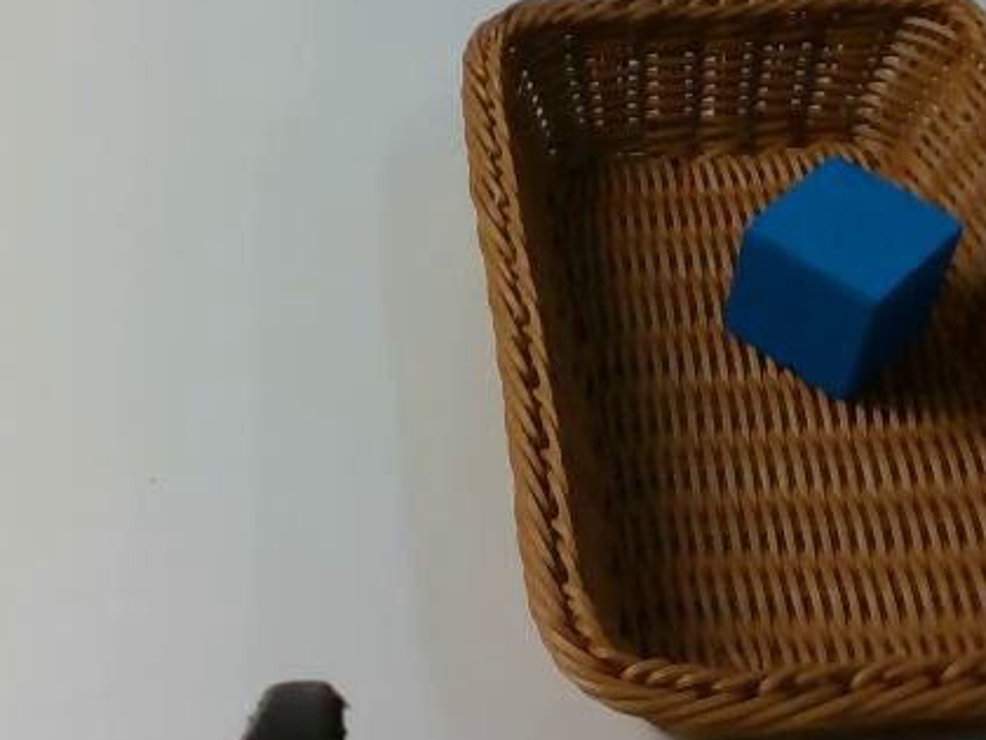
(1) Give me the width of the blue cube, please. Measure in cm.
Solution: about 6.8 centimeters
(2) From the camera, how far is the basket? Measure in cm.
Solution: about 44.9 centimeters
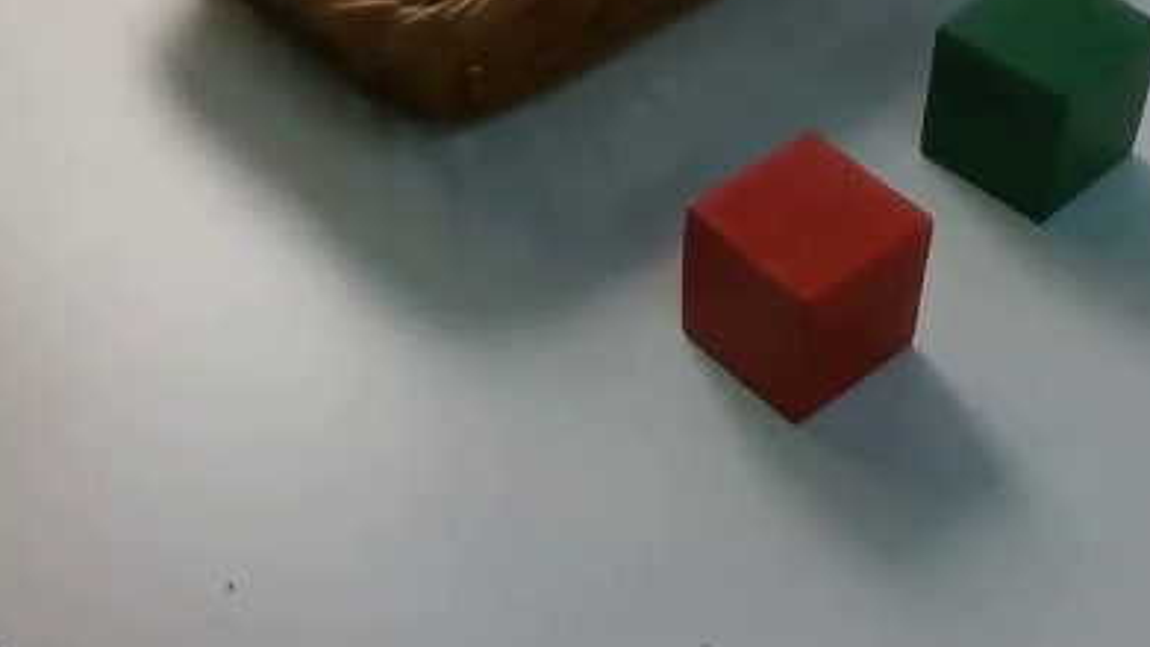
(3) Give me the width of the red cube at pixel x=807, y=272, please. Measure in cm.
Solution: about 7.4 centimeters
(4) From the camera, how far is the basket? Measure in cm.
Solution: about 51.5 centimeters
